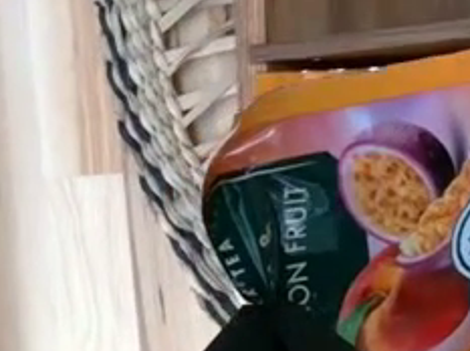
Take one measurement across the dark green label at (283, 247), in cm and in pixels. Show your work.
Physical span ~ 2.2 cm
Endpoints: (227, 269), (353, 220)
Apparent span = sqrt((353 - 227)**2 + (269 - 220)**2) = 135 px
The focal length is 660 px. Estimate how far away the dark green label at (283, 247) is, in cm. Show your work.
Distance = focal length * physical span / apparent span = 660 * 2.2 / 135 = 10.8 cm
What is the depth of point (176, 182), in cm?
23.3
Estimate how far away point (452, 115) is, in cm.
10.7
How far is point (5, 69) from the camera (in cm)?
28.0
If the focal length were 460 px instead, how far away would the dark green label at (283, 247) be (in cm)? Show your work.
Distance = focal length * physical span / apparent span = 460 * 2.2 / 135 = 7.5 cm
